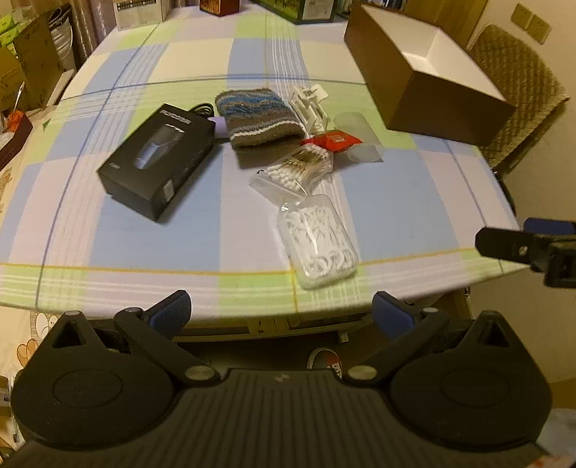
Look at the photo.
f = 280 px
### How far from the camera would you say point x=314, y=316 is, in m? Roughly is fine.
It's 0.26 m away.

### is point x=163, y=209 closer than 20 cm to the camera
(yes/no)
no

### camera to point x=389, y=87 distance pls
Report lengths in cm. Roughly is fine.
Its depth is about 37 cm.

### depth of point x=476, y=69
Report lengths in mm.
It's about 406 mm away.

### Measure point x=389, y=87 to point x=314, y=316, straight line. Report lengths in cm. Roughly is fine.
Estimated: 35 cm.

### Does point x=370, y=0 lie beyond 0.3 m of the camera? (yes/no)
yes

